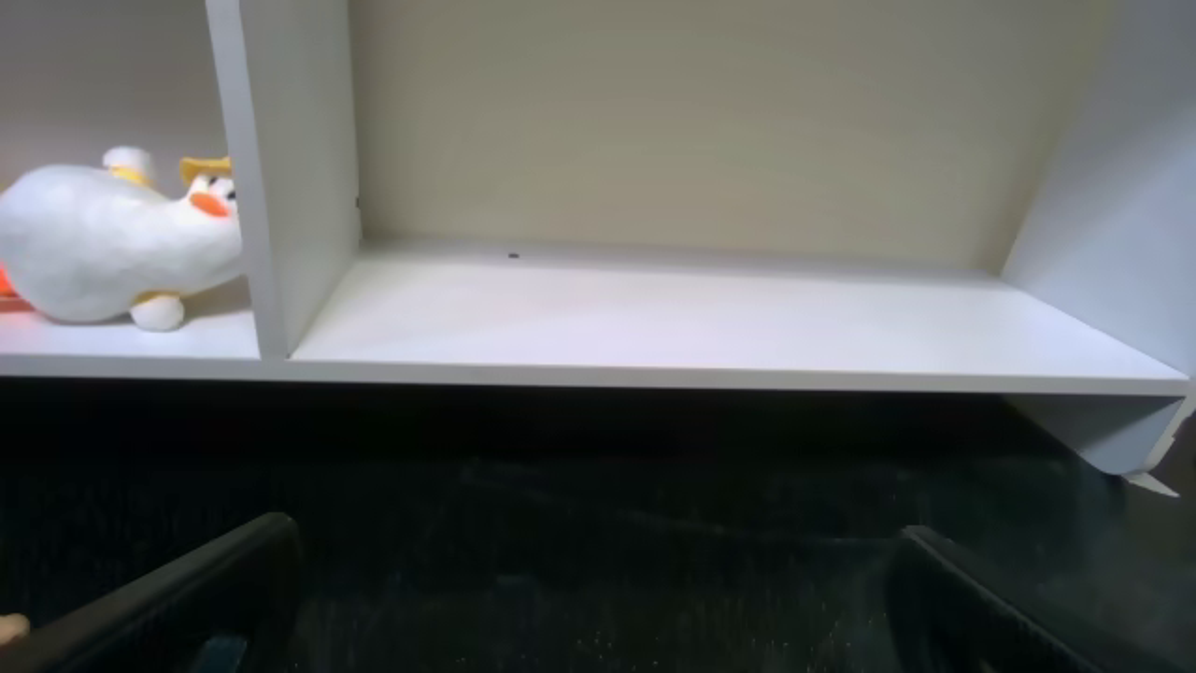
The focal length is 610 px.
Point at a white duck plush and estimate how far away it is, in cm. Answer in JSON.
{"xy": [114, 249], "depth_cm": 28.6}
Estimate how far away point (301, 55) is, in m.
0.31
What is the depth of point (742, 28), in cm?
43.4
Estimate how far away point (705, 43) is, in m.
0.44
